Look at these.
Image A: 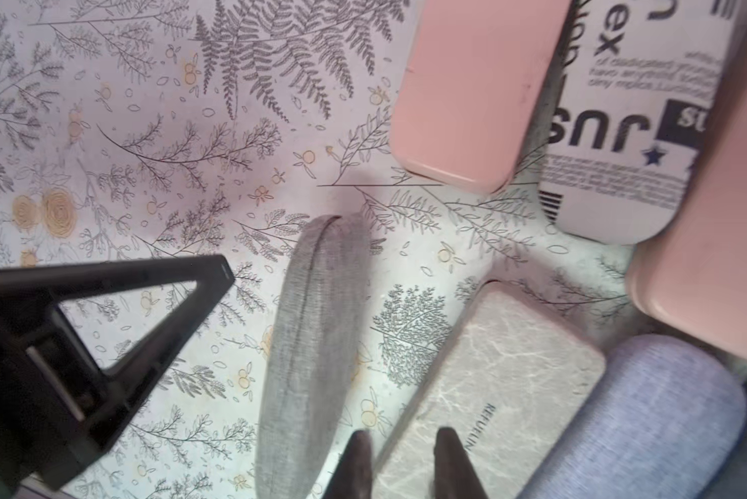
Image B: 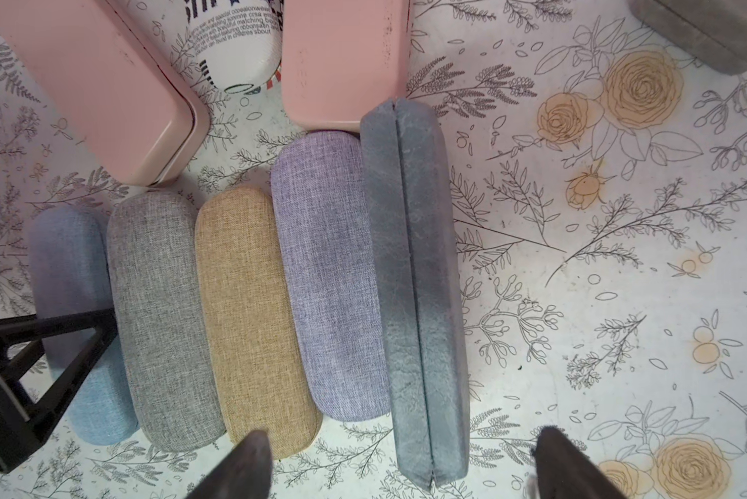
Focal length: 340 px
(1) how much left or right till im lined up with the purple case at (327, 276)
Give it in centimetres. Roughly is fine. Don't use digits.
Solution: Four centimetres left.
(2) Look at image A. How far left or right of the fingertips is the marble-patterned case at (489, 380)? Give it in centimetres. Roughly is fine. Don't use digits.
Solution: Four centimetres right.
